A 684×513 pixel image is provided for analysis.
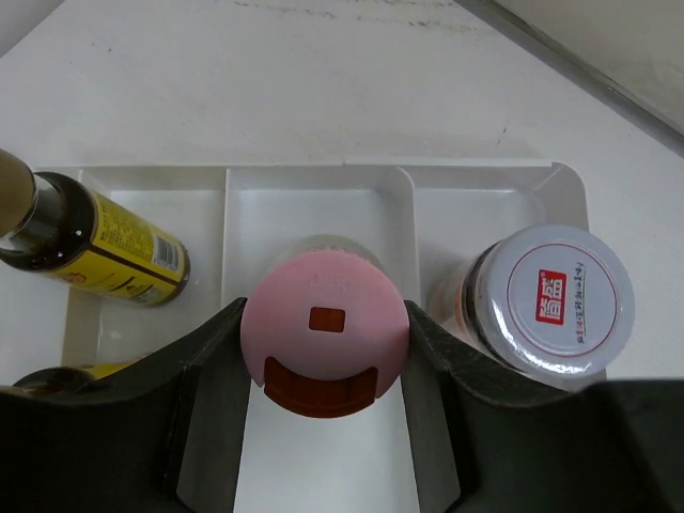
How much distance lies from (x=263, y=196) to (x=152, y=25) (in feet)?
0.490

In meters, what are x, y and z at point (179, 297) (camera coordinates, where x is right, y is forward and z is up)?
(-0.098, 0.246, -0.021)

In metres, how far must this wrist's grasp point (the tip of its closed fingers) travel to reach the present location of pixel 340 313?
0.038

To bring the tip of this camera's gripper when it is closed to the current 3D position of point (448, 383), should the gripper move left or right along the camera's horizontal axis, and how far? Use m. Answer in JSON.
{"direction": "right", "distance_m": 0.026}

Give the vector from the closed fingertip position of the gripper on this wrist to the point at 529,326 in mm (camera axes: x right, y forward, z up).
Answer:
(76, 9, -8)

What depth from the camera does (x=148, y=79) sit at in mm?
276

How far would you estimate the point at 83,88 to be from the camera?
0.273 m

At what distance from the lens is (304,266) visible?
114 millimetres

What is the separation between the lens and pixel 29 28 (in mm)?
284

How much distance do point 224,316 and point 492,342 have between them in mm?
104

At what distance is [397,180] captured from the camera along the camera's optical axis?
24.0 centimetres

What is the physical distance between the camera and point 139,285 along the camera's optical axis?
0.645ft

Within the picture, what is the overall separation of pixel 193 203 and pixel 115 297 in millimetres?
81

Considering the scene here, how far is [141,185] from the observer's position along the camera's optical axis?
0.252 meters

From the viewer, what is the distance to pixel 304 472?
0.231 meters

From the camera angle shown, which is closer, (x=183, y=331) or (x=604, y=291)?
(x=604, y=291)

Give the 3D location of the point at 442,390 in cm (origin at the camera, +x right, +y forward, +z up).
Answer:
(1.9, 8.2, -2.5)

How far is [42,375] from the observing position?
134mm

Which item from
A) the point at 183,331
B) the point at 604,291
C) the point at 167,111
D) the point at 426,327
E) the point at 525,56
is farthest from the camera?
the point at 525,56

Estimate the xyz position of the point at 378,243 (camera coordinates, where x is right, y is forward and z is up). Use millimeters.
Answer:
(21, 258, 12)

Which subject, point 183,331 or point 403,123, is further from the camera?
point 403,123

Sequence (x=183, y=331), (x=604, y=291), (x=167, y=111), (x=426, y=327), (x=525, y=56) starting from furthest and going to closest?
(x=525, y=56) > (x=167, y=111) > (x=183, y=331) > (x=604, y=291) > (x=426, y=327)

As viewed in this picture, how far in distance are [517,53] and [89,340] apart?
335mm

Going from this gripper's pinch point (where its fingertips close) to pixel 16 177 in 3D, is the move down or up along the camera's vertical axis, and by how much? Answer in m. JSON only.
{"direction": "up", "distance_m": 0.041}

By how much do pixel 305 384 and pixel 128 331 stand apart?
0.171 m

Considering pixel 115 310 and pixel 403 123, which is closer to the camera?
pixel 115 310

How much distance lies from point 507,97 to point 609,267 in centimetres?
17.0
